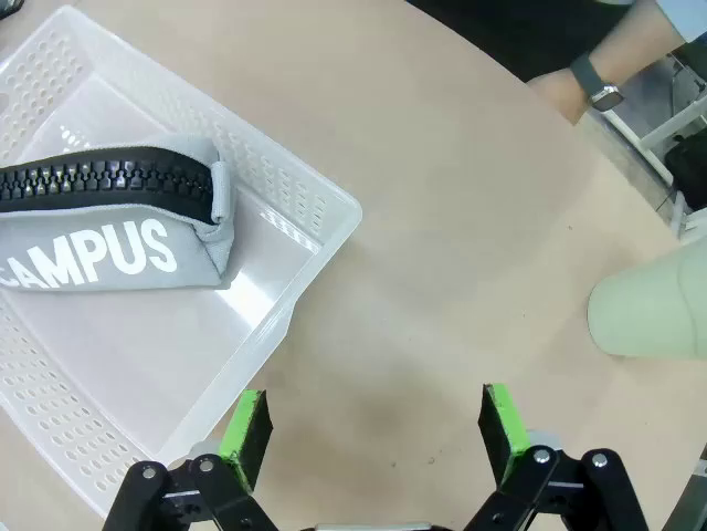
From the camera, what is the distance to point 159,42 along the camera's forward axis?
28.1cm

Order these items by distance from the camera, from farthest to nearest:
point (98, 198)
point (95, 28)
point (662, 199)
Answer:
point (662, 199), point (95, 28), point (98, 198)

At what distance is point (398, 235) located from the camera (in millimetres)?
271

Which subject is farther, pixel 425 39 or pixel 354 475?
pixel 425 39

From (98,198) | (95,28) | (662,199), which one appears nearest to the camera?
(98,198)

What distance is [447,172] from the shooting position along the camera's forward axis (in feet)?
0.931

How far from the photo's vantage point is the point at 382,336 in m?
0.258

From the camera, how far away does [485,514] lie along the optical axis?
0.075 meters

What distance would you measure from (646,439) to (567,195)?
23.1 cm

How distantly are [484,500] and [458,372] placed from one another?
100 mm

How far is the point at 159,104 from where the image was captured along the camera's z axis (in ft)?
0.786

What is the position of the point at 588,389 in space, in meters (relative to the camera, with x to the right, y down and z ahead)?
(0.185, 0.092, 0.266)

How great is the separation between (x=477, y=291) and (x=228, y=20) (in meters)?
0.310

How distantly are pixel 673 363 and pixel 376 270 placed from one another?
0.975ft

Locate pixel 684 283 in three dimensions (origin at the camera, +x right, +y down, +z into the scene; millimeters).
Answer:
(195, 6, 176)

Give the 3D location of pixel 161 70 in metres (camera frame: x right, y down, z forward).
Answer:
(-0.117, -0.124, 0.201)

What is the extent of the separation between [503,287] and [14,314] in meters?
0.372

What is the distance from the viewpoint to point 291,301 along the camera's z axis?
184 mm

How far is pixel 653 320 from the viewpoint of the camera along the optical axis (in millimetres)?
204

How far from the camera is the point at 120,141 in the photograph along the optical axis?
26.0 centimetres

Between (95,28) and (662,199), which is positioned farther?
(662,199)

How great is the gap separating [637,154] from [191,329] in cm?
182.9

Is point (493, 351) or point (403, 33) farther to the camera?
point (403, 33)
